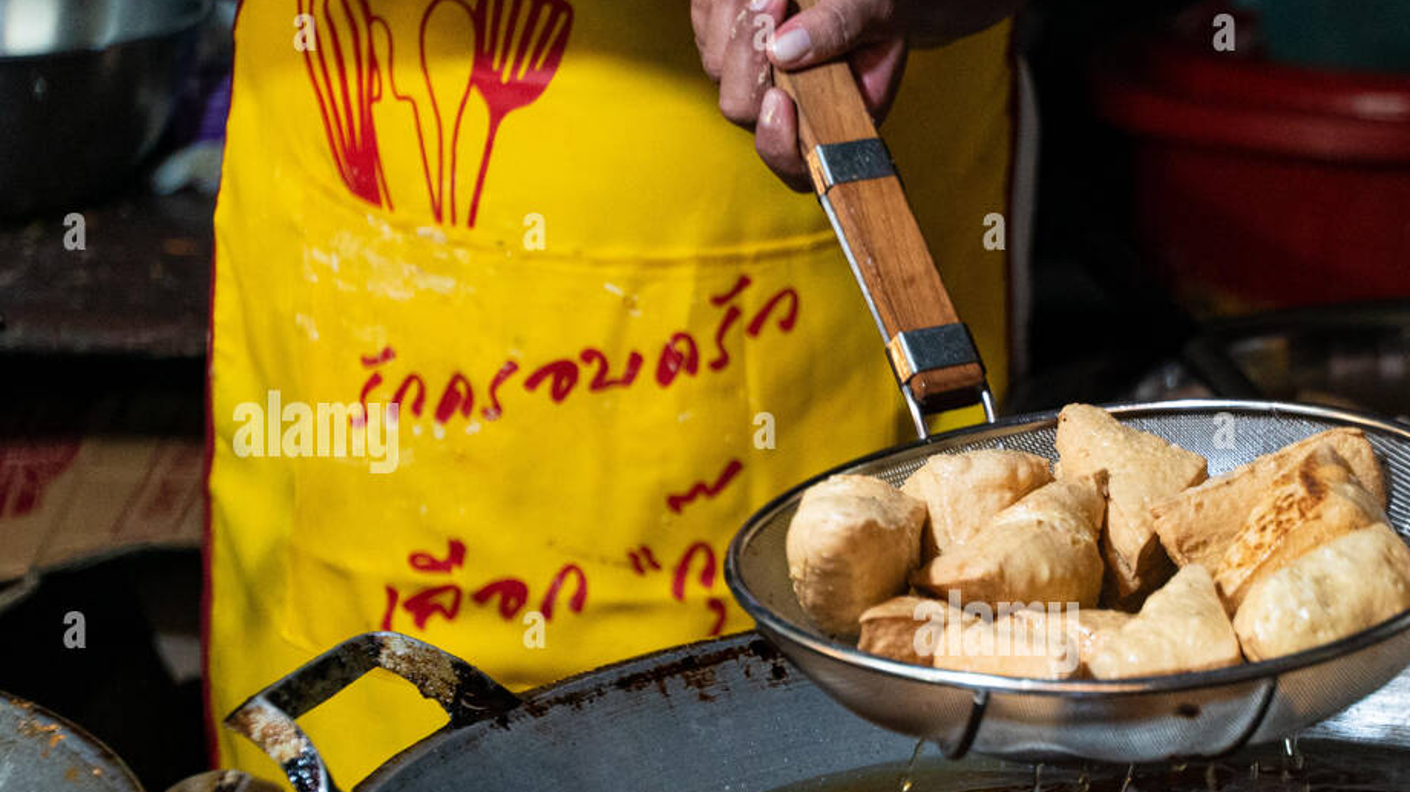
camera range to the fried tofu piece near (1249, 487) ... 98.8 cm.
